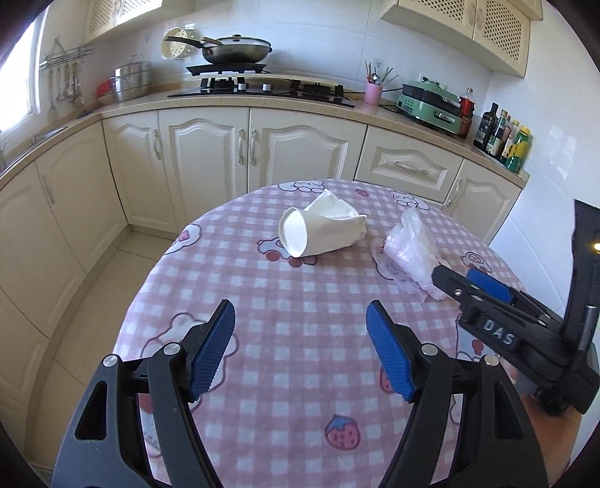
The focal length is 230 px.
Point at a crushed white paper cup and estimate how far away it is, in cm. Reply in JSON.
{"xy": [330, 224], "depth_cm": 23.5}
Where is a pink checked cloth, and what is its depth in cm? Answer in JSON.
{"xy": [300, 405], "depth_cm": 14.5}
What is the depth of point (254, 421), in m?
0.13
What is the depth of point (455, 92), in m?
0.90
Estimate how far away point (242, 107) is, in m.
0.68
